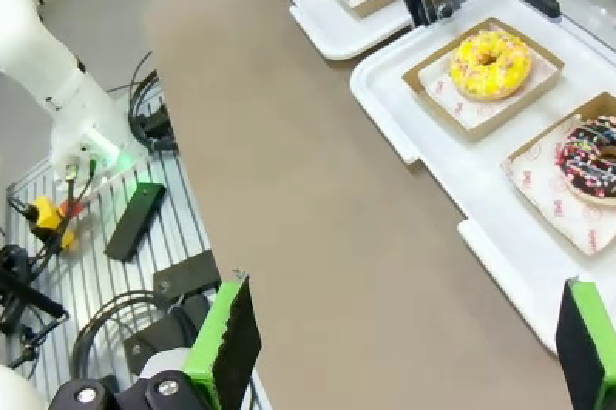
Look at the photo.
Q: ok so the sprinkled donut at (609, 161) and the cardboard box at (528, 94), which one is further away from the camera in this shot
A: It's the cardboard box.
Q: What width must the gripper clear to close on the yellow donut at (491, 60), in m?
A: My estimate is 0.09 metres.
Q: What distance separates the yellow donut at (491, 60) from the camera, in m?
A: 0.64 metres.
